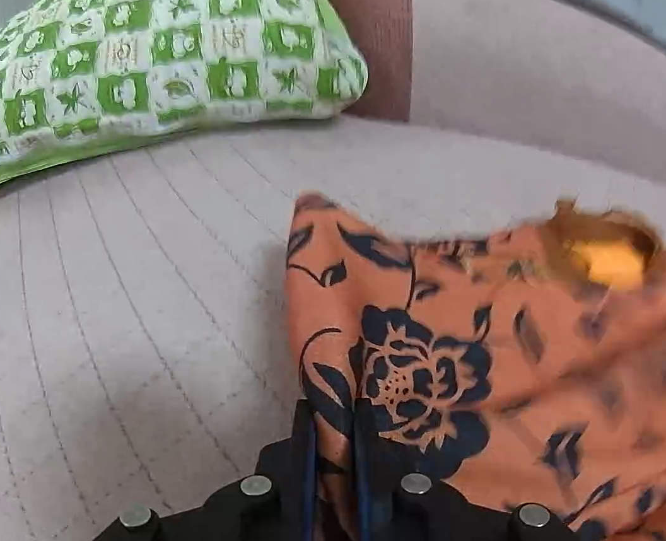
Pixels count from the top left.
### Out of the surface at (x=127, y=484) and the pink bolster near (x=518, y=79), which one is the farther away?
the pink bolster near (x=518, y=79)

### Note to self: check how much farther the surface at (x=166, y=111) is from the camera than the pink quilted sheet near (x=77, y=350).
~12.5 cm

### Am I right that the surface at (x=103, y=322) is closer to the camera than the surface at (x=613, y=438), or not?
no

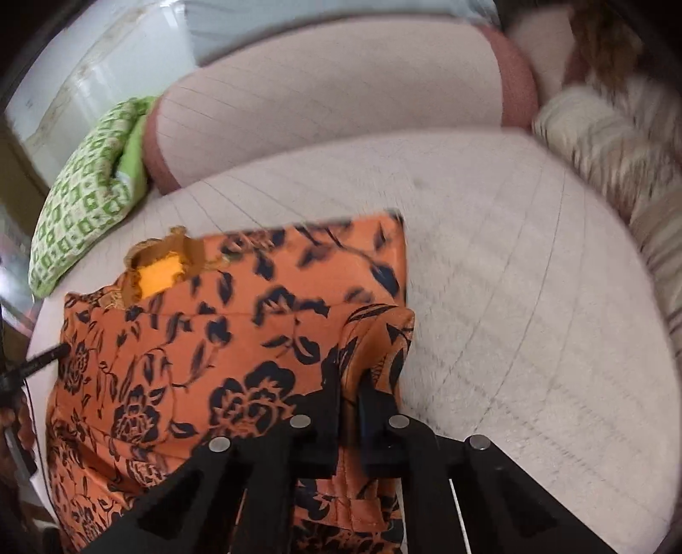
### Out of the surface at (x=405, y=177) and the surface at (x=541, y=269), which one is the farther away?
the surface at (x=405, y=177)

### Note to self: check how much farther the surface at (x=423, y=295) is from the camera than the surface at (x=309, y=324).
~2.8 cm

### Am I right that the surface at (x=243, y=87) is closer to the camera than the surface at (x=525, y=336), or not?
no

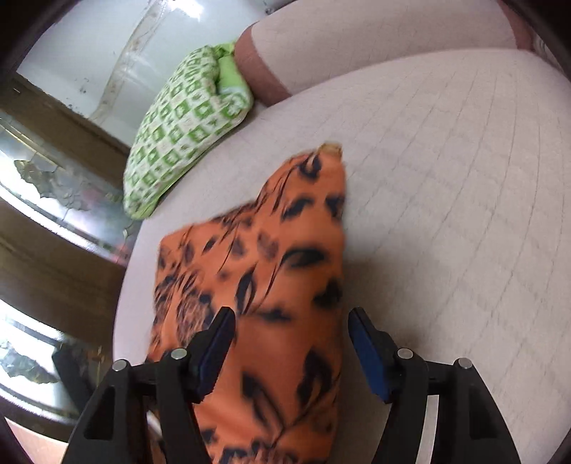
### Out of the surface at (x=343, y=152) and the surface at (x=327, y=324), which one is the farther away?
the surface at (x=343, y=152)

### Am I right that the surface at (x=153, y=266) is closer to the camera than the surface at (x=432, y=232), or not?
no

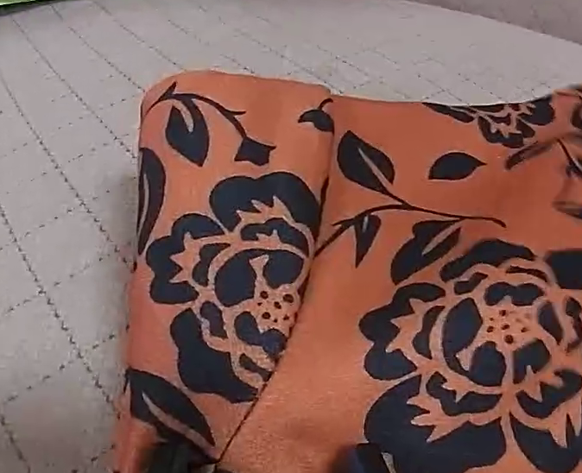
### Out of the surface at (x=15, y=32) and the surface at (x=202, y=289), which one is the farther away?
the surface at (x=15, y=32)

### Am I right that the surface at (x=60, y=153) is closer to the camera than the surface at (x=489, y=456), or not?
no

